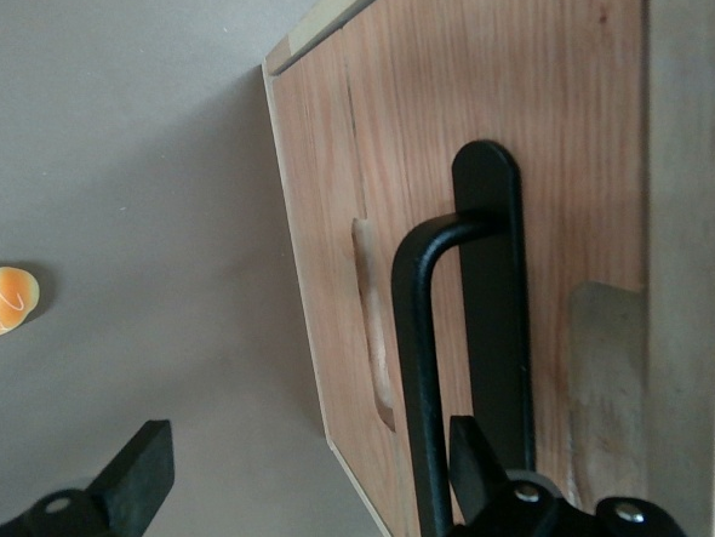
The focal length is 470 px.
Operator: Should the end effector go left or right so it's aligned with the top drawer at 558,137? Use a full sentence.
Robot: To line up with the top drawer at 558,137, the gripper must shift right.
